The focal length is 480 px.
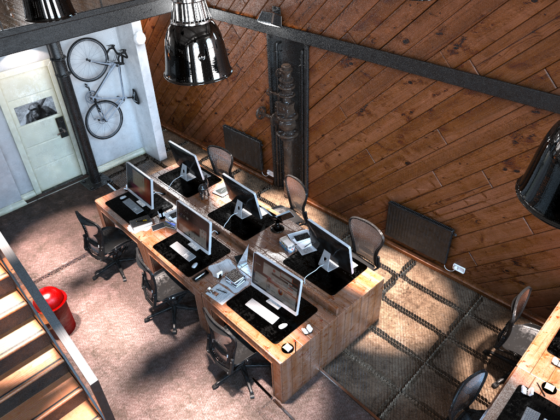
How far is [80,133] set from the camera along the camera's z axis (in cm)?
844

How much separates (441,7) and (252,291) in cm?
381

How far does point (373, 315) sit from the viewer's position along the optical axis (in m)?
6.14

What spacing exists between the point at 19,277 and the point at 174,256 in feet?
7.25

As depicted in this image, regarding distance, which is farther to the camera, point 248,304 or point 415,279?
point 415,279

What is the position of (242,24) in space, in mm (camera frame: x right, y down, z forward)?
(-581, -2870, 7520)

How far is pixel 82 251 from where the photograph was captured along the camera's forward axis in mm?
7547

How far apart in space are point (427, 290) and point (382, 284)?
3.72ft

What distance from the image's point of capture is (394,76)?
606 centimetres

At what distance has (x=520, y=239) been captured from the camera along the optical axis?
5.85 metres

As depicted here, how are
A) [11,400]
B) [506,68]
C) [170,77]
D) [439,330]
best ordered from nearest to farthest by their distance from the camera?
[170,77]
[11,400]
[506,68]
[439,330]

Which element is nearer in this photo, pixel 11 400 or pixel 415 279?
pixel 11 400

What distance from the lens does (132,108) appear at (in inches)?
370

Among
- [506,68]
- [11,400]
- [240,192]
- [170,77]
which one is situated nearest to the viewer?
[170,77]

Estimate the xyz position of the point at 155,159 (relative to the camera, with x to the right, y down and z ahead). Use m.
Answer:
(-2.52, -1.02, 9.76)

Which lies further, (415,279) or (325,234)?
(415,279)

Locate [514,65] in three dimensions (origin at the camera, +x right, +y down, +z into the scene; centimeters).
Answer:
(241, -148, 499)

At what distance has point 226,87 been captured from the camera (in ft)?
28.3

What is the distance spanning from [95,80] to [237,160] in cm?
288

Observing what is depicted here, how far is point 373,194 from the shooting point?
23.8 feet

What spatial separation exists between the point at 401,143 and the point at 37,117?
6.10 metres

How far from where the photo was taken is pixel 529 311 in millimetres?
6199

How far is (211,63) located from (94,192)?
21.6 ft
